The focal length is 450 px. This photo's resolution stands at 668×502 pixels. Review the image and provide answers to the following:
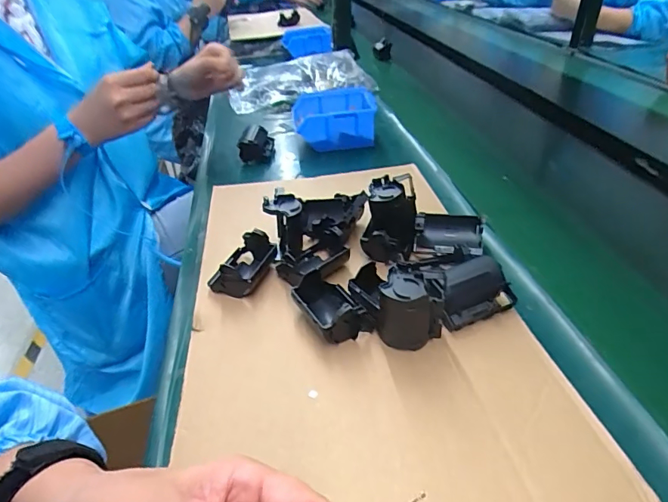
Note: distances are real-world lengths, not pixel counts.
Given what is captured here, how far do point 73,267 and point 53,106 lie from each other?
0.239 metres

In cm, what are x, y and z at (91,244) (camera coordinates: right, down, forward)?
(-37.3, -1.0, 69.6)

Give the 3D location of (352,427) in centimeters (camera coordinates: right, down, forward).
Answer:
(1.3, 12.8, 32.8)

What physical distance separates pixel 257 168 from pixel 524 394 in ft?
1.780

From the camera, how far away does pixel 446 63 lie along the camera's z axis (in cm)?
132.2

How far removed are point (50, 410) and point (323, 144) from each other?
594 mm

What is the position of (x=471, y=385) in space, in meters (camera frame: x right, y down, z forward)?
(0.110, 0.107, 0.360)

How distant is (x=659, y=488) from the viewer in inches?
11.05

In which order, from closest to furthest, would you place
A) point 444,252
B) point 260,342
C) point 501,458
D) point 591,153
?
point 501,458
point 260,342
point 444,252
point 591,153

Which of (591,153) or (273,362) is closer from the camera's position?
(273,362)

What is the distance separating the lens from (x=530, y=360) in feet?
1.219

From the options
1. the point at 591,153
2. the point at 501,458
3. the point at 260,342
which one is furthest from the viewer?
the point at 591,153

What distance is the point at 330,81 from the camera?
964 mm

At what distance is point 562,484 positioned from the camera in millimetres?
283

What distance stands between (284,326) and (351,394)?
101 mm

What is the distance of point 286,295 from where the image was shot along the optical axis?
456 millimetres

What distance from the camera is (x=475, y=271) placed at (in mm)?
409

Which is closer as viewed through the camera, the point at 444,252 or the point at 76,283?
the point at 444,252

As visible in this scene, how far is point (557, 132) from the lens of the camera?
34.91 inches

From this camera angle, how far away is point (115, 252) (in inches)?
28.89

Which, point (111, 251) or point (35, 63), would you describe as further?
point (111, 251)

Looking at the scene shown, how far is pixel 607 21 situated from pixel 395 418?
159.3 cm

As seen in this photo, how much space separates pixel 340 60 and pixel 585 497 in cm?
96.3
